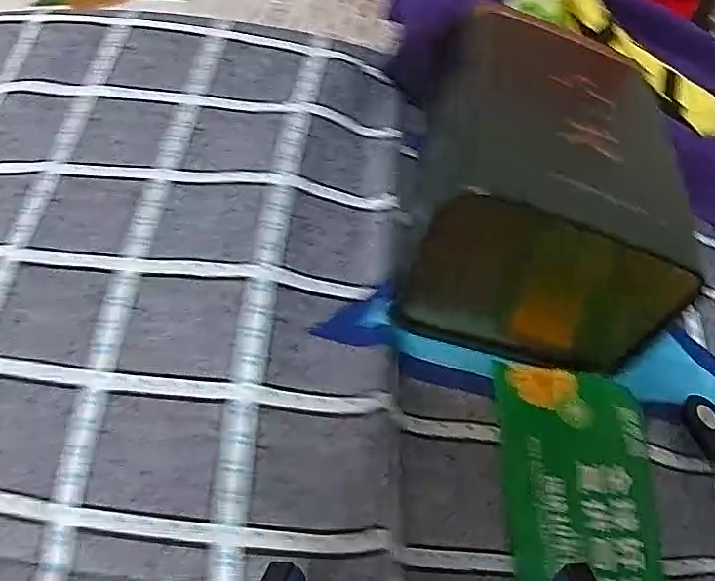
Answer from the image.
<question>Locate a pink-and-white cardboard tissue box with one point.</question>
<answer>no pink-and-white cardboard tissue box visible</answer>
<question>Point to the green packet.</question>
<answer>[574, 508]</answer>
